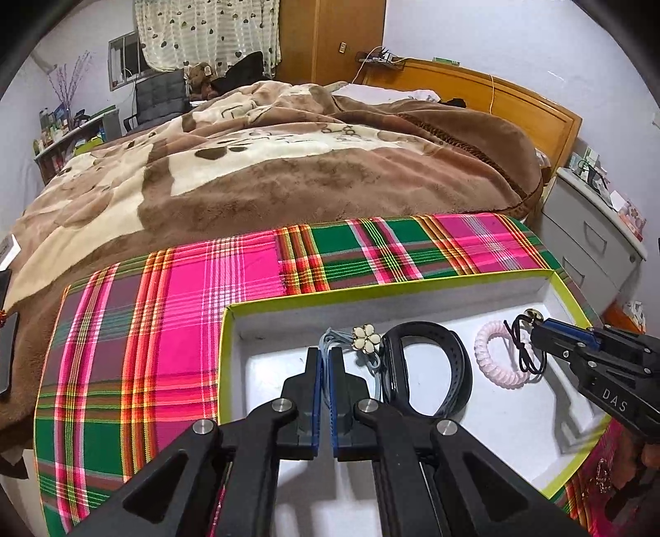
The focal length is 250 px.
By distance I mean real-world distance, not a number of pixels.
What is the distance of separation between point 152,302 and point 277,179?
0.33 metres

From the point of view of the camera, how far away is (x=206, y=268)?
0.622ft

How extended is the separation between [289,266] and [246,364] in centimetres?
8.5

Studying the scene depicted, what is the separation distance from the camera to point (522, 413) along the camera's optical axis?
11.9cm

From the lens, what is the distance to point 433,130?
65.3 cm

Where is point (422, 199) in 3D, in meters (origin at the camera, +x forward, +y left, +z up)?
(0.400, -0.165, 0.155)

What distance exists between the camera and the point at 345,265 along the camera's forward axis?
199mm

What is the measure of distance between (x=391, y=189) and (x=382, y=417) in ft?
1.41

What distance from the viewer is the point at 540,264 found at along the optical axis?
22.9cm

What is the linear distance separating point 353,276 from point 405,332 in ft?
0.22

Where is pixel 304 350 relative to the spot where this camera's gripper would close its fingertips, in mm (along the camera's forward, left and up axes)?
(18, 14, -2)

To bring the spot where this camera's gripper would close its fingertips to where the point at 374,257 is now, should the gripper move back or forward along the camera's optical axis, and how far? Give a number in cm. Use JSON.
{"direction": "forward", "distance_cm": 7.7}

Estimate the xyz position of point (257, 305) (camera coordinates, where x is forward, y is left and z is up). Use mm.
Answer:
(132, 37, -9)

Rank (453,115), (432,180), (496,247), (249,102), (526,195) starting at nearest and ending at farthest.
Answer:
1. (496,247)
2. (432,180)
3. (526,195)
4. (453,115)
5. (249,102)

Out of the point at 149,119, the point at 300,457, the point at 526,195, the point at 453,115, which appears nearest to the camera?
the point at 300,457

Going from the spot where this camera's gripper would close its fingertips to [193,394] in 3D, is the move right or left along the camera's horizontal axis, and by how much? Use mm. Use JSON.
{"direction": "left", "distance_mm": 78}

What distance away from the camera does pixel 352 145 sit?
0.56 meters

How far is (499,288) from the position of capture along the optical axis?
0.17 meters

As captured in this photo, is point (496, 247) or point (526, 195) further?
point (526, 195)

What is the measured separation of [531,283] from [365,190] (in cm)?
32.2

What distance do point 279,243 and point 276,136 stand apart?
0.56 meters

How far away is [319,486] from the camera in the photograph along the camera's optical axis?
0.10m

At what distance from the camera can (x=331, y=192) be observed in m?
0.40

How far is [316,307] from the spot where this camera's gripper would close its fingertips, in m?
0.03

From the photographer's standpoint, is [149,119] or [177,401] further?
[149,119]

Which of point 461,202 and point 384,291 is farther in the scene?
point 461,202

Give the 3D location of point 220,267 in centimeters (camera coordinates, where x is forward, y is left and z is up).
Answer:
(19.1, 8.6, 1.8)
